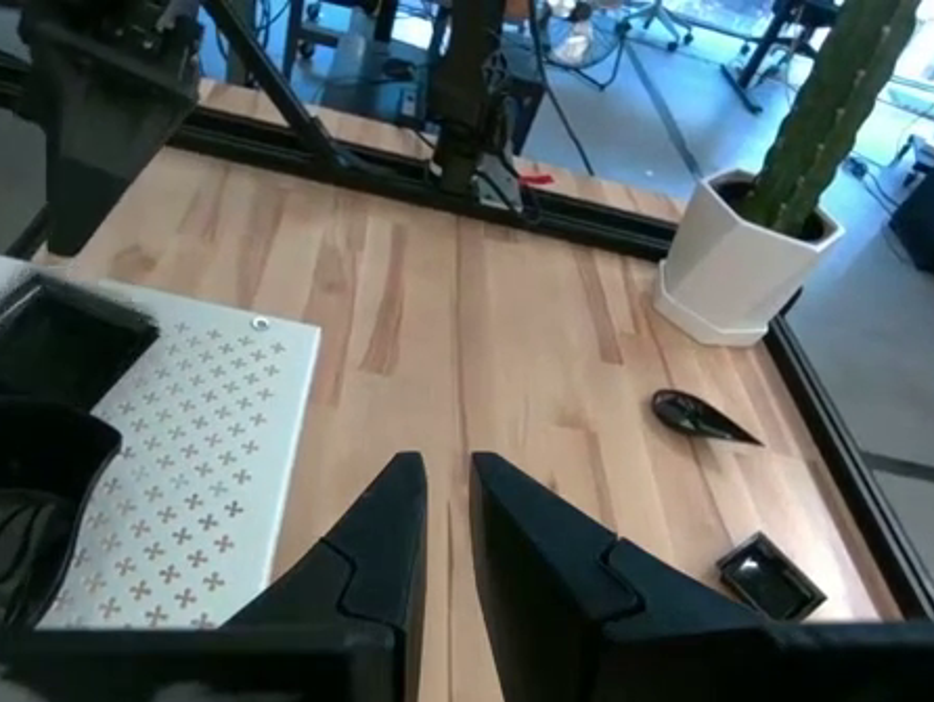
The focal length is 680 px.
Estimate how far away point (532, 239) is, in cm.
78.4
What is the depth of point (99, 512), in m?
0.26
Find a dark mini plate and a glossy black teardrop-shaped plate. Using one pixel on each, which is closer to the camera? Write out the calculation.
Dark mini plate: pixel (53, 344), depth ≈ 29.2 cm
Glossy black teardrop-shaped plate: pixel (681, 409), depth ≈ 61.2 cm
Depths: 29.2 < 61.2
Closer: dark mini plate
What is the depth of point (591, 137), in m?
3.25
